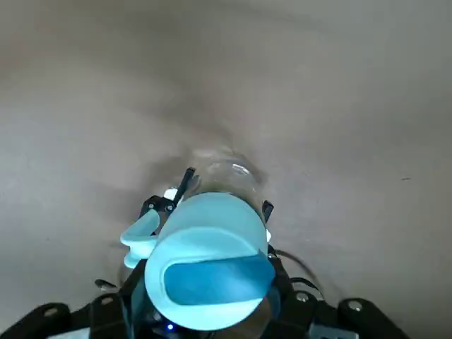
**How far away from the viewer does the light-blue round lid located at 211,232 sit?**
The camera sees the light-blue round lid located at 211,232 at a depth of 122mm.

